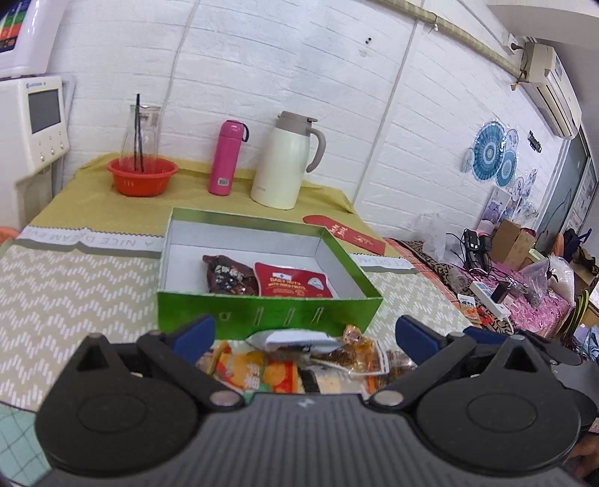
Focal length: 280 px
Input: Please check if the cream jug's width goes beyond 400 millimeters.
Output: no
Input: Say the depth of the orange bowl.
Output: 502 millimeters
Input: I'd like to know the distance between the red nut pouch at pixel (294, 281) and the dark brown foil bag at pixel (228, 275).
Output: 101 millimeters
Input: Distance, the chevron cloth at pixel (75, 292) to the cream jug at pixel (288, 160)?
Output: 572 millimeters
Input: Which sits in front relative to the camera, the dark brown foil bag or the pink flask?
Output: the dark brown foil bag
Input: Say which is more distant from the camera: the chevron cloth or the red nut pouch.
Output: the red nut pouch
